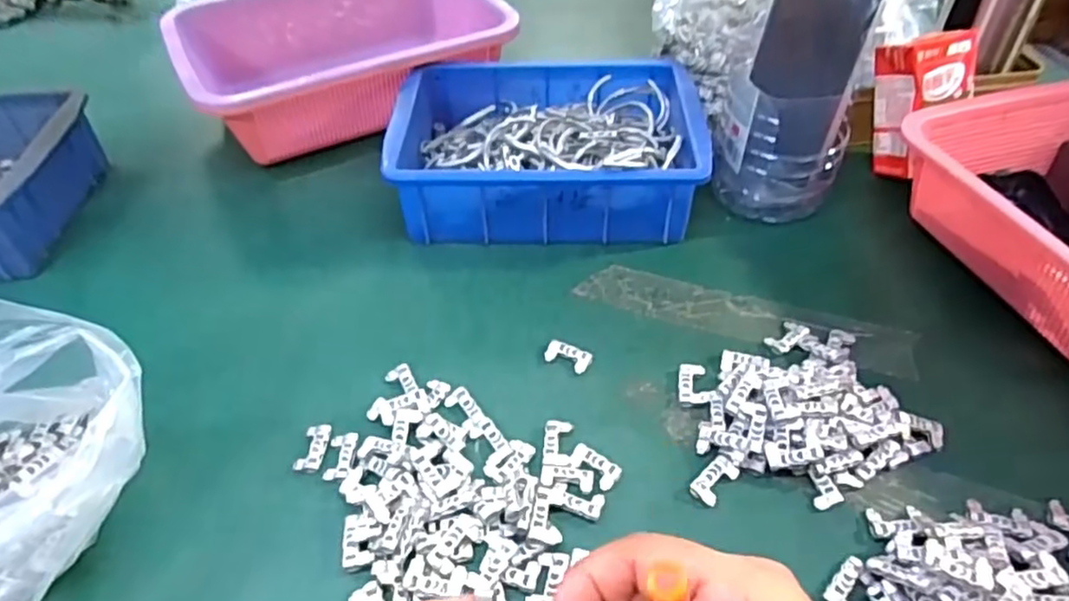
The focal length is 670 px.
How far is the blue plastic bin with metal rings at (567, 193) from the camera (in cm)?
56.3
